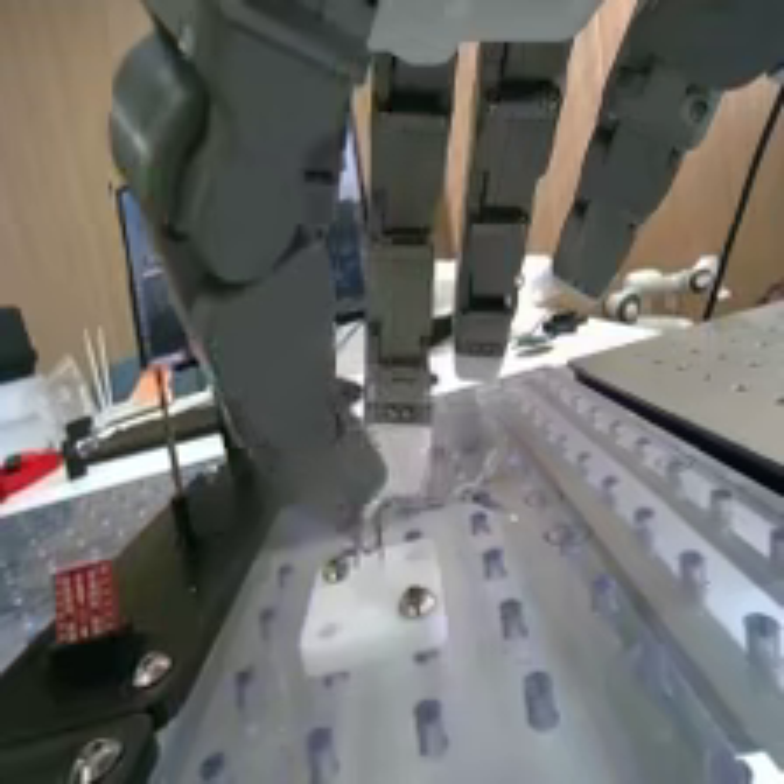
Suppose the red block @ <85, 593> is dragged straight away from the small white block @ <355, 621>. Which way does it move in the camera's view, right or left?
left

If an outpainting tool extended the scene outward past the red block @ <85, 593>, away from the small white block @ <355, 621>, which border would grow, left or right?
left

